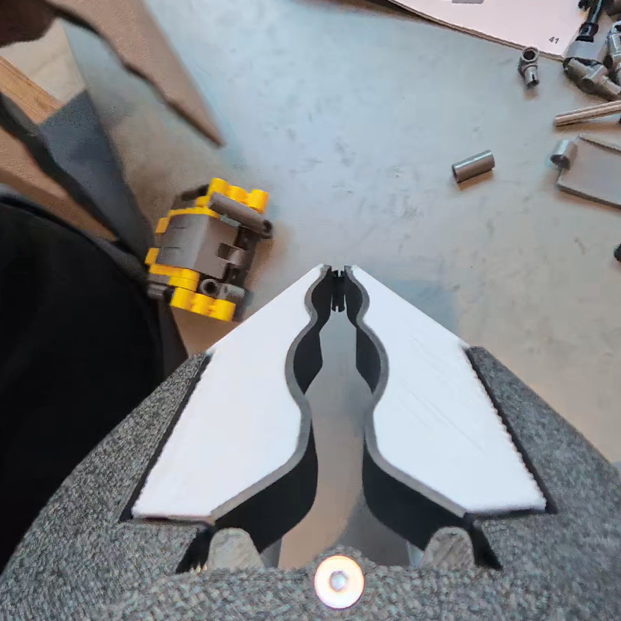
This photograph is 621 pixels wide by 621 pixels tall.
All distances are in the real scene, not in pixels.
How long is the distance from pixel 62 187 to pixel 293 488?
154 millimetres

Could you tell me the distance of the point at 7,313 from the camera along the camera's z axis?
23.4cm

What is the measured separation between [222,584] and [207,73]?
0.811ft

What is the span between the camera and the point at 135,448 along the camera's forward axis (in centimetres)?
7.6

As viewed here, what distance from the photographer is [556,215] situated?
0.16m

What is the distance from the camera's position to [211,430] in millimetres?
78

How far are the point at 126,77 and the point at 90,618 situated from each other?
0.27 metres

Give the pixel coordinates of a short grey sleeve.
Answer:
[472, 166]

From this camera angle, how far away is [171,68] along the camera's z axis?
0.16m

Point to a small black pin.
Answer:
(337,291)

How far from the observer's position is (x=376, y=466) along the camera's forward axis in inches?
2.77

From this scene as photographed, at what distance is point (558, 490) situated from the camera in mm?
63

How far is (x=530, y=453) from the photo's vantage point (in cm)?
7.0

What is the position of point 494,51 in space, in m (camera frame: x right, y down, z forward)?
(0.085, -0.117, 0.186)

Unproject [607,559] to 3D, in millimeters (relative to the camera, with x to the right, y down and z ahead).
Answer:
(41, 34, 54)
